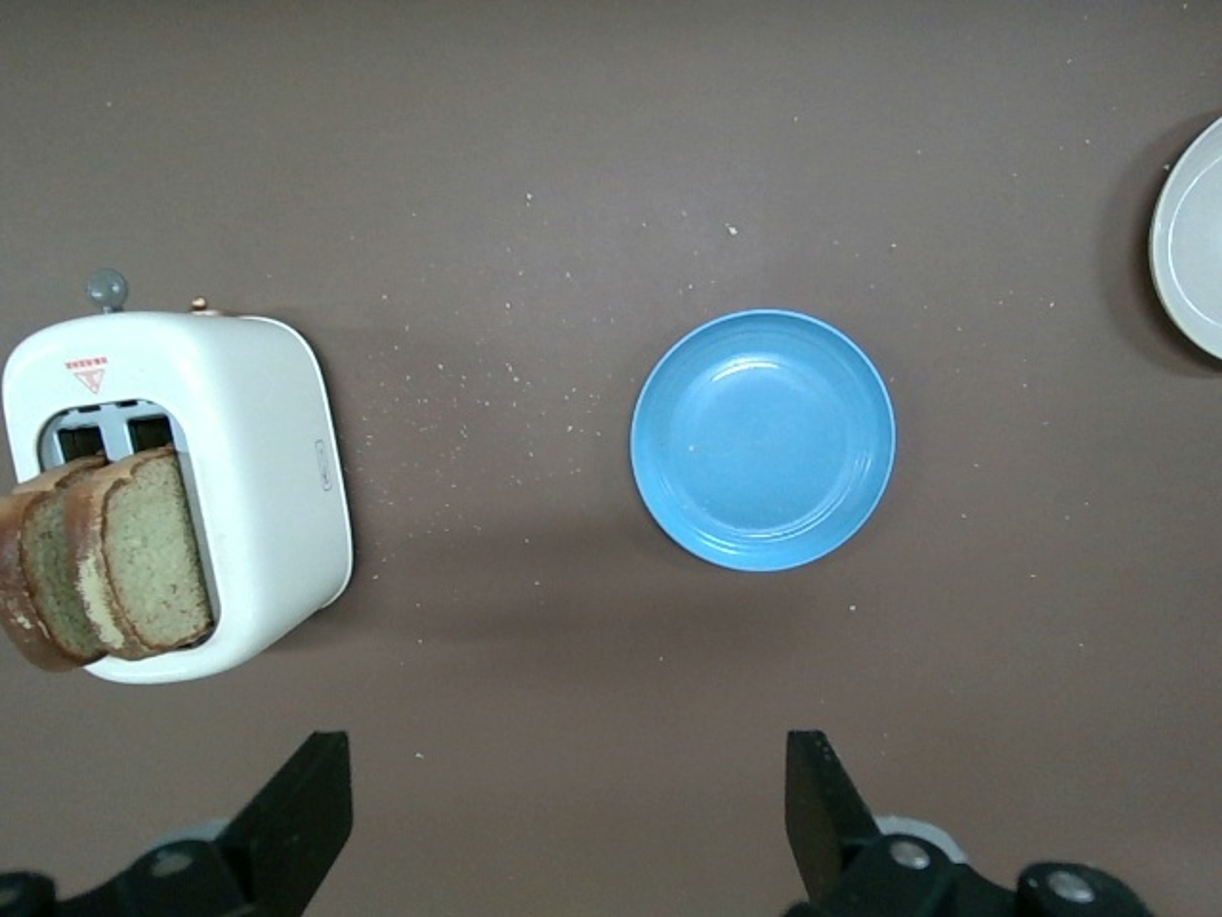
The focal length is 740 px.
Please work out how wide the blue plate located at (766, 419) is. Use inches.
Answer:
7.7in
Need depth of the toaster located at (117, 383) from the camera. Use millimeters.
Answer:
416mm
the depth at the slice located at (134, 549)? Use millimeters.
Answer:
384mm
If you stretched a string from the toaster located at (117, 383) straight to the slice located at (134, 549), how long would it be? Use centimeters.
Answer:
10.1cm
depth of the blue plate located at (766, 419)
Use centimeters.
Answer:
56.9cm
